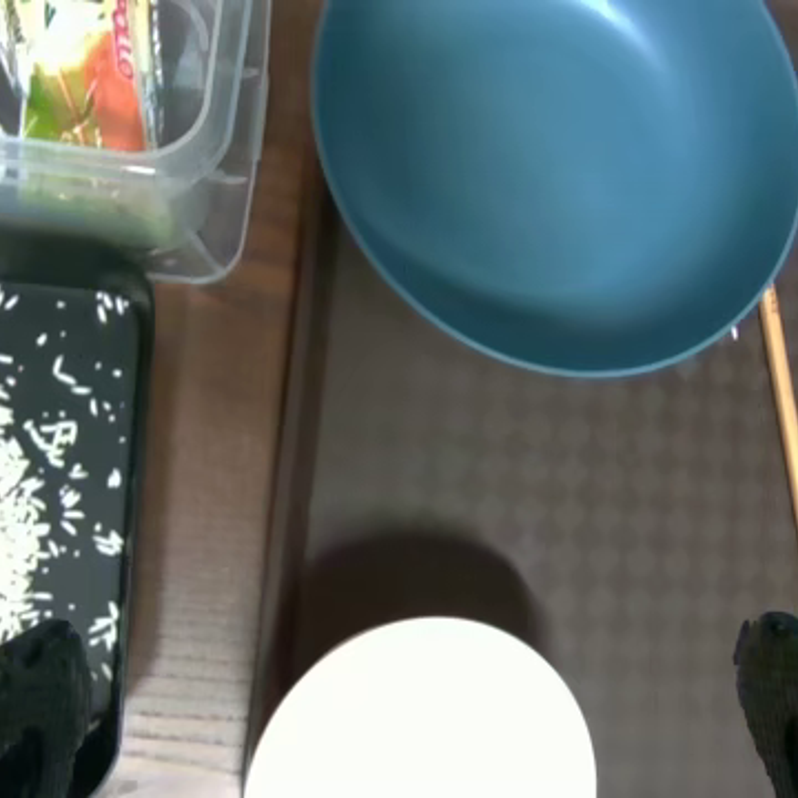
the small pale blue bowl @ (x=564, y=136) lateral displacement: 3 inches right.
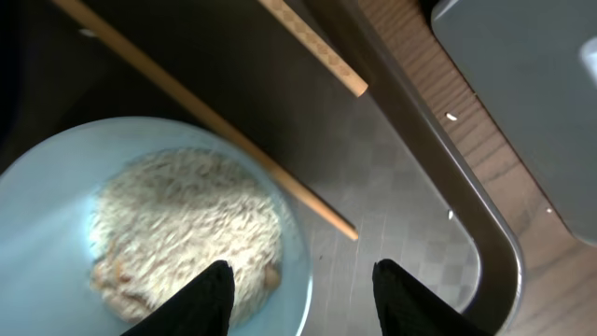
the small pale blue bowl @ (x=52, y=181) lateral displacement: 4 inches left.
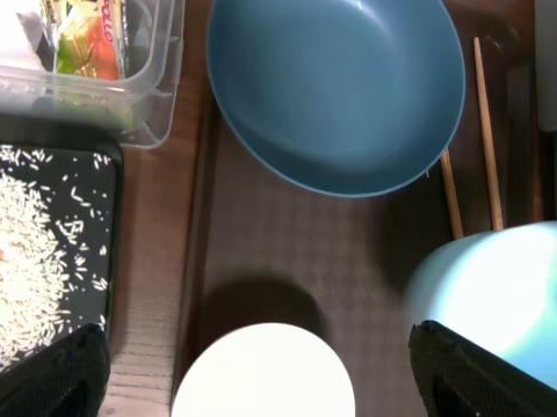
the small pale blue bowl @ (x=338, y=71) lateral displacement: 3 inches right.
